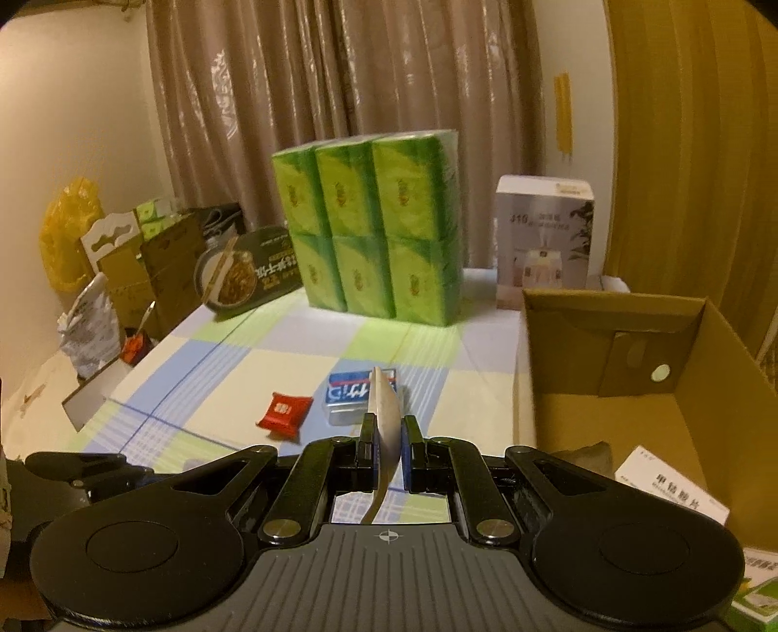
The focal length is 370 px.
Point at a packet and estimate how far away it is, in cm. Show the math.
Pixel: (284, 416)
Edges: (267, 408), (303, 422)
Apparent size = √((303 − 267)² + (422 − 408)²) = 39 px
Physical size ≈ 4.2 cm
Distance = focal length × physical size / apparent size = 370 × 4.2 / 39 = 39.8 cm
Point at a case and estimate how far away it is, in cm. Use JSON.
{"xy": [347, 398], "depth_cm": 36.7}
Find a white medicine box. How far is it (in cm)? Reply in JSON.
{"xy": [671, 490], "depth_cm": 21.4}
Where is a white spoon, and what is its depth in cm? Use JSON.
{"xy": [384, 413], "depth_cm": 12.8}
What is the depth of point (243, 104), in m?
1.31
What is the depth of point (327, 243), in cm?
50.6
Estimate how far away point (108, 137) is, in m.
1.22
